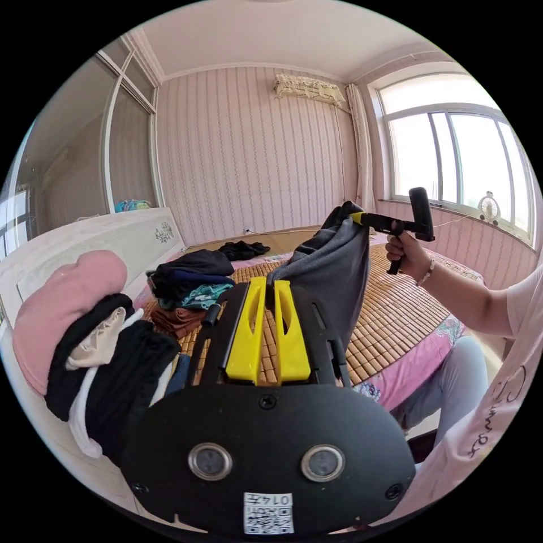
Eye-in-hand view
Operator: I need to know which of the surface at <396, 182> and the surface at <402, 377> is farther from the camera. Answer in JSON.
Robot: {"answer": "surface at <396, 182>"}
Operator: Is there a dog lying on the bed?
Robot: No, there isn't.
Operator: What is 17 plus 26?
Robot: 43
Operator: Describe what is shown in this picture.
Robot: A fisheye view of a bedroom shows a black and yellow gripper in front of a bed with piles of clothes, while a person at the right uses another gripping tool to hold up a dark garment.
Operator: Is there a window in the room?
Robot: Yes, there is.
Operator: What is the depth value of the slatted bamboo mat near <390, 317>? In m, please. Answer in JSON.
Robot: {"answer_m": 0.46}
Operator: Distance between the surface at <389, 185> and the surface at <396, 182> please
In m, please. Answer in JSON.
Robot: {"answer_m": 0.11}
